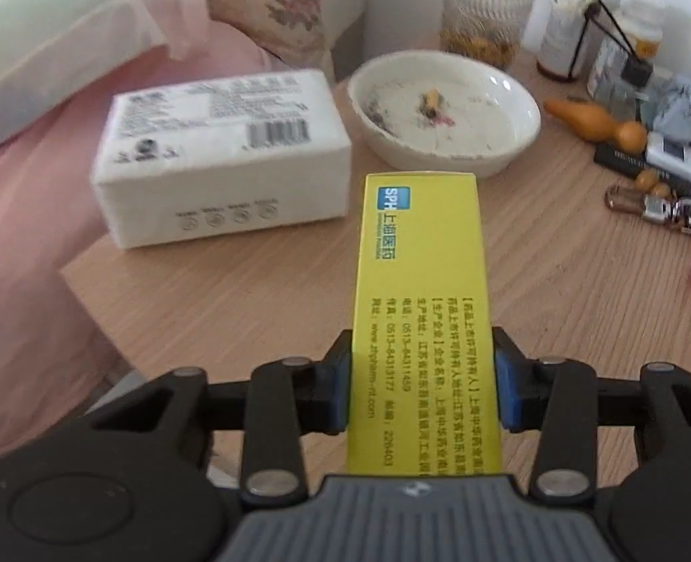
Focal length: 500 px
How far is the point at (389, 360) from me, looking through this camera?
10.9 centimetres
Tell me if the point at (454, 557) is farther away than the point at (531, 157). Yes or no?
no
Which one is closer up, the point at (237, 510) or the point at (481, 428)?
the point at (237, 510)
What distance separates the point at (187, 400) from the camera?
8.4 centimetres
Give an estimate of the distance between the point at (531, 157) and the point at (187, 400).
30.9 centimetres
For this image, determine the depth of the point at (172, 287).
25.2 centimetres
